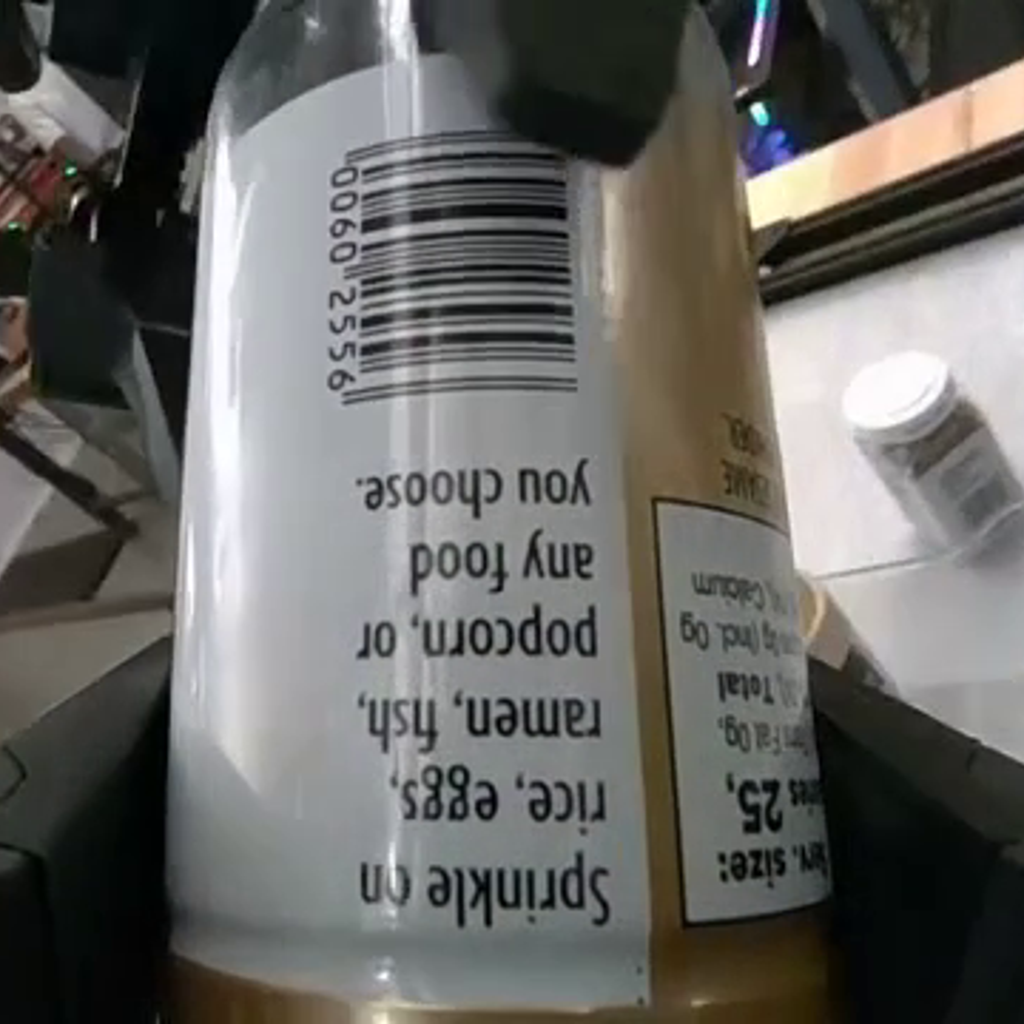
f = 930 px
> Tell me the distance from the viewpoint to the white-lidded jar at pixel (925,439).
That's 41 cm.
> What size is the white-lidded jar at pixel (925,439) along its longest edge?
Around 10 cm long.
